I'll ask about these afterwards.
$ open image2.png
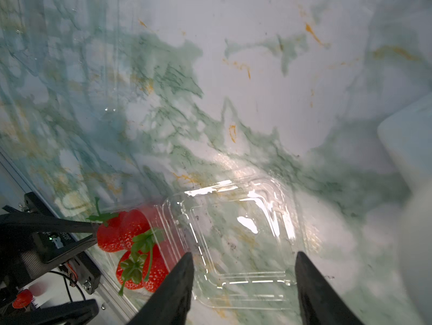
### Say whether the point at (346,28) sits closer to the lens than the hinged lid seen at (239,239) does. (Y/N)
Y

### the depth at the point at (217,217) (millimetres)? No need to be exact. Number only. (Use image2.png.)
155

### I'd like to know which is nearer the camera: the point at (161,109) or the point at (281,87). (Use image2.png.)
point at (281,87)

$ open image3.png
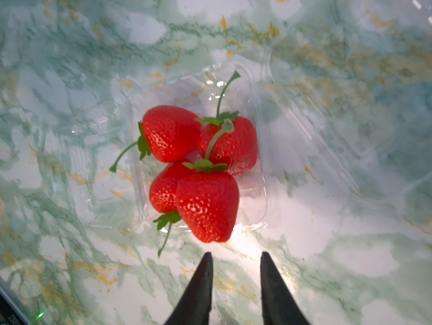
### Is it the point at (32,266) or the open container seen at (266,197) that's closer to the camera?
open container seen at (266,197)

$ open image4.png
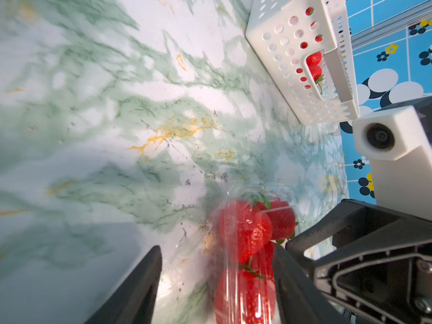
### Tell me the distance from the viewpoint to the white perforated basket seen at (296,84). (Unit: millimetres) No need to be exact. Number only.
248

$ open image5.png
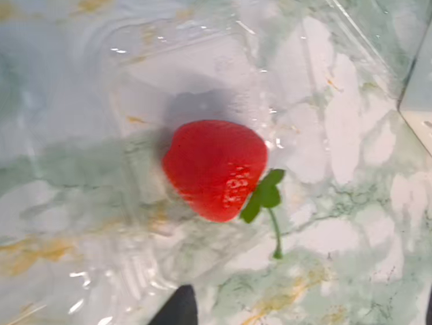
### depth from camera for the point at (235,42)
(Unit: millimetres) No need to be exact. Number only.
200

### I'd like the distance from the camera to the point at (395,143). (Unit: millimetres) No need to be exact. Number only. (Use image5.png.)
283

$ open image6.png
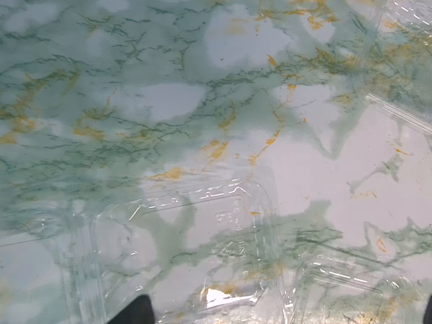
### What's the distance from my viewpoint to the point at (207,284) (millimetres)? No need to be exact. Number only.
201

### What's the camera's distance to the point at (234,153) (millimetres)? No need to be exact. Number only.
197

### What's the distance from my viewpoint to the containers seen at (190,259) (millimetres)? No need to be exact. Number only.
201

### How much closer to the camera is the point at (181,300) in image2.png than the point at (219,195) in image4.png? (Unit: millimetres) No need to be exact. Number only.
74

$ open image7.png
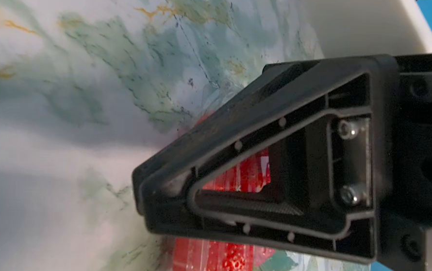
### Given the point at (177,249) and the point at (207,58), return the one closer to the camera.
point at (177,249)

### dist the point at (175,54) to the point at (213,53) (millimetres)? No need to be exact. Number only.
34

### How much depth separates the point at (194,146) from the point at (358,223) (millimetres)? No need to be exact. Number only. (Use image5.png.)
91

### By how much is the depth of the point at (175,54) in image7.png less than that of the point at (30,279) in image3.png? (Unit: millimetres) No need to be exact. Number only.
108

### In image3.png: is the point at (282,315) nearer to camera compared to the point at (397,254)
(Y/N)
Y

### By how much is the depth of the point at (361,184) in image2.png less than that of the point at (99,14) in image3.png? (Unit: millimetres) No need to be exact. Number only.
79

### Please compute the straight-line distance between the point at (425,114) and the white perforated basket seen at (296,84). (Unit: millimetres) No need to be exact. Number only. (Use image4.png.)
151

